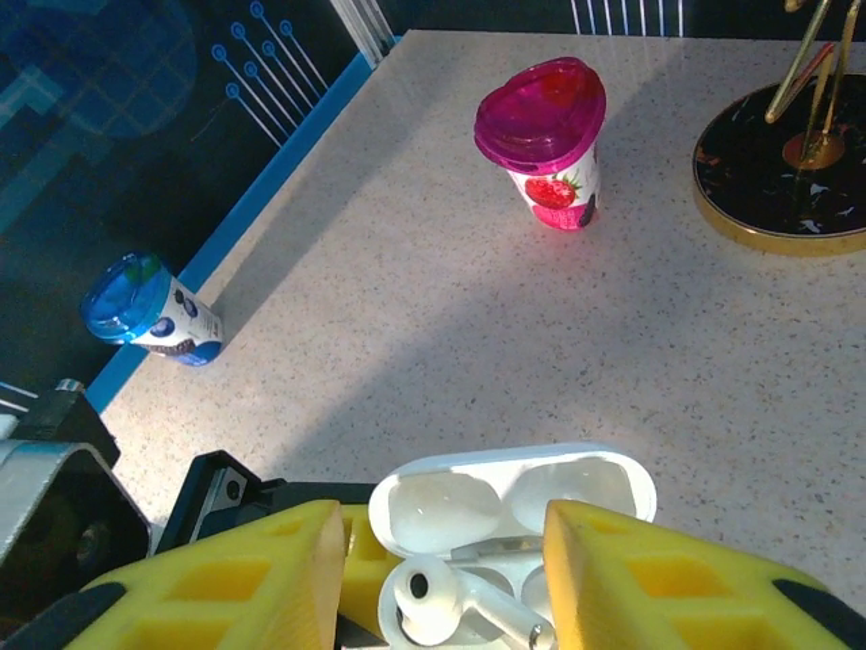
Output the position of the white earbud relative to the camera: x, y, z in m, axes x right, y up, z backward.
(0.000, -0.055, -0.110)
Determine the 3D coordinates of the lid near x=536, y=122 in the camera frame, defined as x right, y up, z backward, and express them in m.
(0.071, 0.145, -0.369)
